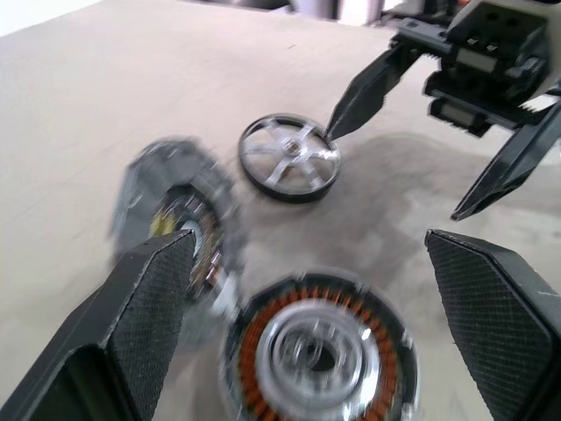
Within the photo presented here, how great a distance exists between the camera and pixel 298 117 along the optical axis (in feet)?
0.910

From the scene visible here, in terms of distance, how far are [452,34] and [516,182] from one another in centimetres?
8.3

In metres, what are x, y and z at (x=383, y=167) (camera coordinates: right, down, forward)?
(0.087, -0.039, 0.287)

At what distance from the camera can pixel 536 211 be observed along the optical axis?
25.1 cm

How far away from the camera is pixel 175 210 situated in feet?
0.479

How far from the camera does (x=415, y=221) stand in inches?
9.64

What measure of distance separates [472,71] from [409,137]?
0.142 m

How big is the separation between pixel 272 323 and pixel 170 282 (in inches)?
3.67

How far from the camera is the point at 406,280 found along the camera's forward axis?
210 mm

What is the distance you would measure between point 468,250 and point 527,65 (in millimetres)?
134

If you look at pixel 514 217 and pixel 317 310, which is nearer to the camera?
pixel 317 310

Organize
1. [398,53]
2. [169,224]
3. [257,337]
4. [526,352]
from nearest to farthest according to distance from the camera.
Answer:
[526,352] < [169,224] < [257,337] < [398,53]

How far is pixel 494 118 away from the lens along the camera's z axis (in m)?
0.175

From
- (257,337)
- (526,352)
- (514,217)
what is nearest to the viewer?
(526,352)

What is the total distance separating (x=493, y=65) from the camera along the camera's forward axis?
165 millimetres

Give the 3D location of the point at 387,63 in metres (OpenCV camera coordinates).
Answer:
(0.064, -0.088, 0.200)

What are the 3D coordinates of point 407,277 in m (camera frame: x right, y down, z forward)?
(0.079, 0.039, 0.212)

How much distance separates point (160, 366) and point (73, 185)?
24.4 centimetres

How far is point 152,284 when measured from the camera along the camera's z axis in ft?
0.244

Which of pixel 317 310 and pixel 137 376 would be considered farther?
pixel 317 310

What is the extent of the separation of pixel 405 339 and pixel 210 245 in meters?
0.101

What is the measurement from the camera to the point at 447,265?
0.094 meters

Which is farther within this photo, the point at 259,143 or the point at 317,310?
the point at 259,143
